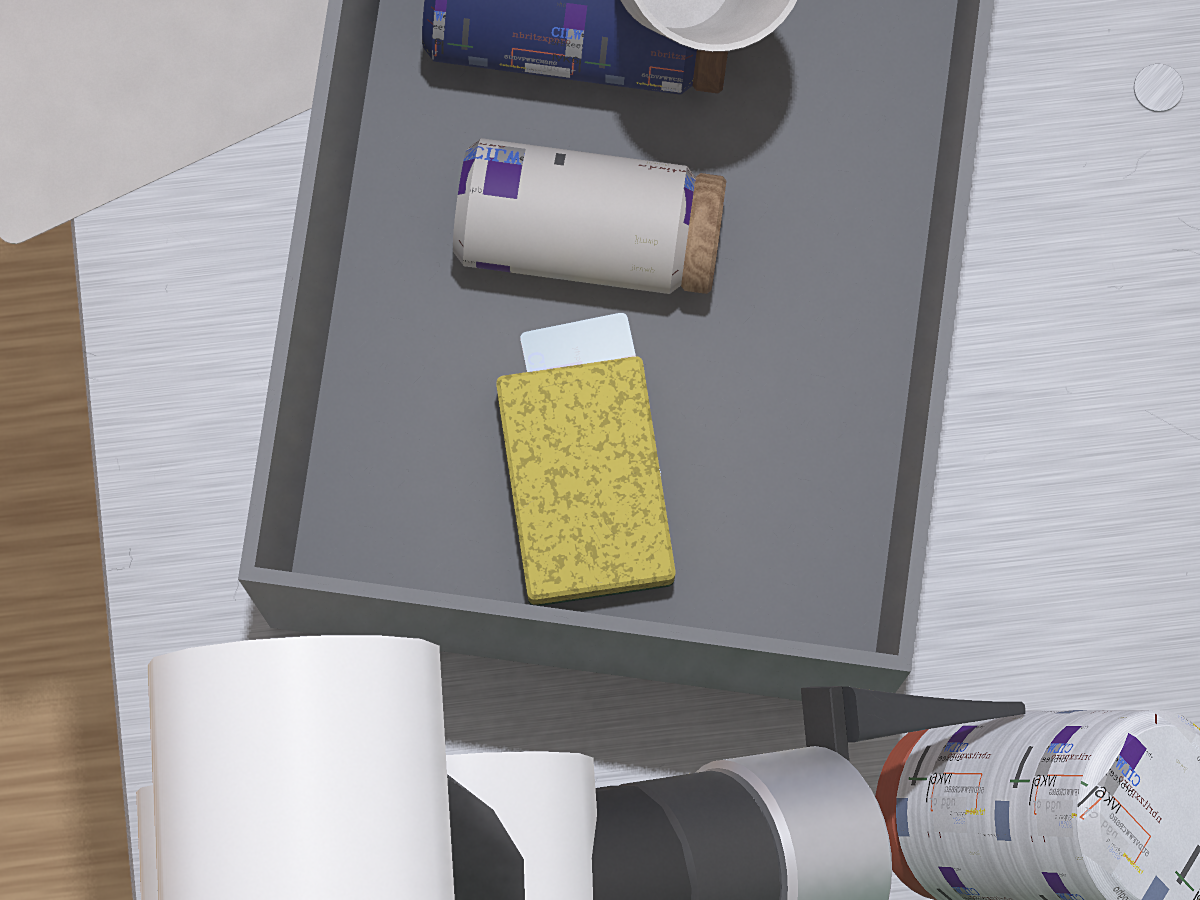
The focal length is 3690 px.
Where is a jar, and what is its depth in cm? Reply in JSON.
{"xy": [587, 217], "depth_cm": 176.8}
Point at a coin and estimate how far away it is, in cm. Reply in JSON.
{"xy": [1158, 87], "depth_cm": 184.7}
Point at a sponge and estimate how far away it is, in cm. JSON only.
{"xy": [585, 481], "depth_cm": 178.0}
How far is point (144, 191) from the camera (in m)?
1.838
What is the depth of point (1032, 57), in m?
1.851
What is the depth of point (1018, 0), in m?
1.857
